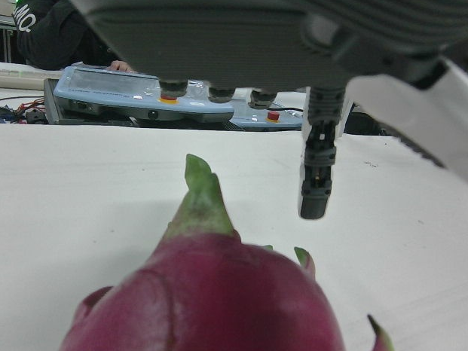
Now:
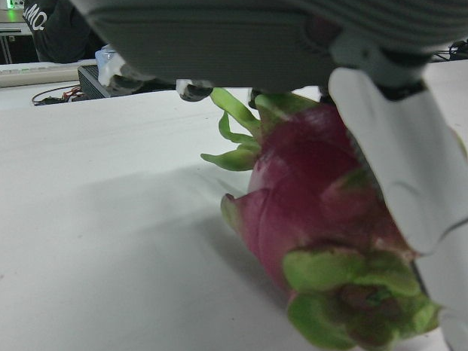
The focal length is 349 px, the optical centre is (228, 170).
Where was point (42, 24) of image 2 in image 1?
[29, 26]
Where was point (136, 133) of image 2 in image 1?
[49, 178]
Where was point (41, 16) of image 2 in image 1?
[30, 18]
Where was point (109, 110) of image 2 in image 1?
[37, 141]
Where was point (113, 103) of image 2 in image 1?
[47, 133]
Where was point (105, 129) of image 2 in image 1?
[15, 166]
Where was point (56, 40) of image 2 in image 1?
[39, 45]
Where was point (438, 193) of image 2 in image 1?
out of view
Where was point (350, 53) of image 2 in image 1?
on the gripper
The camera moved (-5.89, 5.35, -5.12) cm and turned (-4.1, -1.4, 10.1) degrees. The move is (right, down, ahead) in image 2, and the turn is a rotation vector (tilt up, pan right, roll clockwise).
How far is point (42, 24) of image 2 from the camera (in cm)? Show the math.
Same point in image 1: (29, 26)
Lens distortion: small
With the camera's turn undone = (29, 26) rotated by (4.1, 1.4, -10.1) degrees = (10, 36)
Parallax in x = 10 − 42 = -32 px
Pixels from centre = 10 − 228 = -218 px
Depth = (focal length × move right − pixels from centre × move ahead) / parallax = (349 × (-5.89) − (-218) × (-5.12)) / (-32) = (-2055.61 − 1116.16) / (-32) = -3171.77 / (-32) = 99.1 cm
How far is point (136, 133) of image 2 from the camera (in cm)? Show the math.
Same point in image 1: (49, 178)
Lens distortion: small
With the camera's turn undone = (49, 178) rotated by (4.1, 1.4, -10.1) degrees = (62, 183)
Parallax in x = 62 − 136 = -74 px
Pixels from centre = 62 − 228 = -166 px
Depth = (focal length × move right − pixels from centre × move ahead) / parallax = (349 × (-5.89) − (-166) × (-5.12)) / (-74) = (-2055.61 − 849.92) / (-74) = -2905.53 / (-74) = 39.3 cm
